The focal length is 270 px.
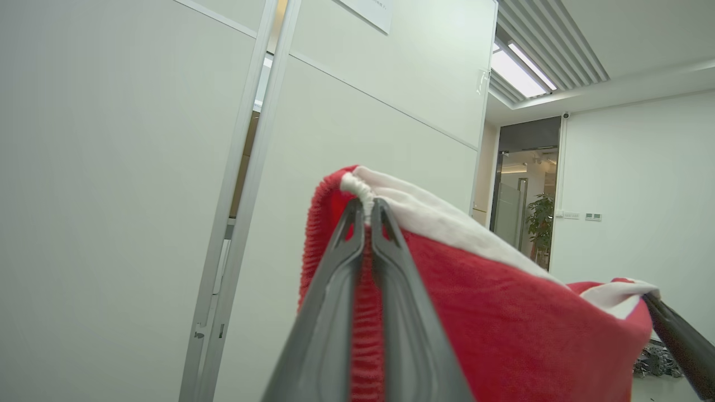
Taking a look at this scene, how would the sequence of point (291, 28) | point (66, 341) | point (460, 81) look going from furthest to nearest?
point (460, 81)
point (291, 28)
point (66, 341)

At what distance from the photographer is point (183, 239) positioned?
626 mm

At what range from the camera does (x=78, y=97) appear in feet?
1.63

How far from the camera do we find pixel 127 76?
21.40 inches

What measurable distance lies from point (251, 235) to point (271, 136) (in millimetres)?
269

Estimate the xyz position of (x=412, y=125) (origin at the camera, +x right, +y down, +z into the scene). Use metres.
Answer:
(0.195, -0.234, 0.970)

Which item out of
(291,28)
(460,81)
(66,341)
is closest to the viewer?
(66,341)

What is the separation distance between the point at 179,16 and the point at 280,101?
0.29 meters

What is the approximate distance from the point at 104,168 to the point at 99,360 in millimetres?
407

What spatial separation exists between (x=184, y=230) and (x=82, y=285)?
21.1cm

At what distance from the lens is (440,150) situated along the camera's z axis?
104.6 centimetres

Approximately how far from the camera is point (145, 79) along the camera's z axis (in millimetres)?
563

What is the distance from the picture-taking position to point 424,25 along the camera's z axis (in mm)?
1028

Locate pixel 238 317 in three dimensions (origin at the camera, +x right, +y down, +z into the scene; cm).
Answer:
(-30.9, 33.0, 69.7)

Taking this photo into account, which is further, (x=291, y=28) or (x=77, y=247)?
(x=291, y=28)

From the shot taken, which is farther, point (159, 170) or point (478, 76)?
point (478, 76)

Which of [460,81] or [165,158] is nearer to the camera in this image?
[165,158]

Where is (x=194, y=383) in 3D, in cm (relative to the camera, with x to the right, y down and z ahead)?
(-40.3, 47.5, 64.5)

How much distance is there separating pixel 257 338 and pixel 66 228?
0.50m

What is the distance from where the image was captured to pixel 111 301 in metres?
0.55

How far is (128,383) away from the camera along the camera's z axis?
569mm

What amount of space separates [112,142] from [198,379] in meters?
0.59

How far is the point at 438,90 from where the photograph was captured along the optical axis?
1033 mm
